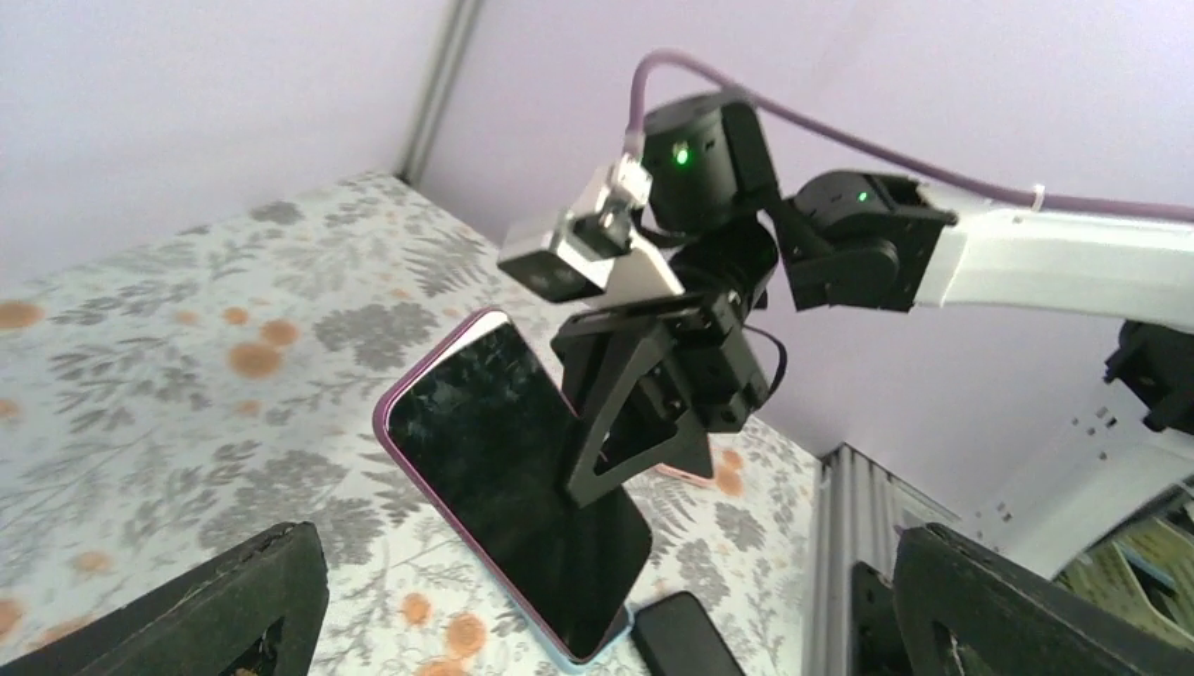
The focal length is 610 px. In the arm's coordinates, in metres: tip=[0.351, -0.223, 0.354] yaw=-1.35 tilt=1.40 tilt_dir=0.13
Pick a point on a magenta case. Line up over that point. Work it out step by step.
Magenta case: pixel (379, 426)
Spot straight below the gripper: below the picture
Error right in the picture ≈ -0.044 m
Error up in the picture ≈ 0.092 m
Picture right, in the arm's axes = (cos(yaw), sin(yaw)) = (cos(-1.35), sin(-1.35)) = (0.219, -0.976)
Picture up, in the arm's axes = (-sin(yaw), cos(yaw)) = (0.976, 0.219)
Move = error right × picture right + error up × picture up = -0.044 × (0.219, -0.976) + 0.092 × (0.976, 0.219) = (0.080, 0.063) m
Goal = tip + move = (0.351, -0.223) + (0.080, 0.063) = (0.431, -0.160) m
Length of the move = √(0.080² + 0.063²) = 0.102 m
Lined up before moving (within 0.02 m)? 0.102 ≥ 0.02, so no
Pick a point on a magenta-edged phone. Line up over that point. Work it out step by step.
Magenta-edged phone: pixel (475, 418)
Spot straight below the gripper: below the picture
Error right in the picture ≈ -0.012 m
Error up in the picture ≈ 0.109 m
Picture right, in the arm's axes = (cos(yaw), sin(yaw)) = (cos(-1.35), sin(-1.35)) = (0.219, -0.976)
Picture up, in the arm's axes = (-sin(yaw), cos(yaw)) = (0.976, 0.219)
Move = error right × picture right + error up × picture up = -0.012 × (0.219, -0.976) + 0.109 × (0.976, 0.219) = (0.104, 0.036) m
Goal = tip + move = (0.351, -0.223) + (0.104, 0.036) = (0.455, -0.187) m
Length of the move = √(0.104² + 0.036²) = 0.110 m
Lined up before moving (within 0.02 m)? 0.110 ≥ 0.02, so no
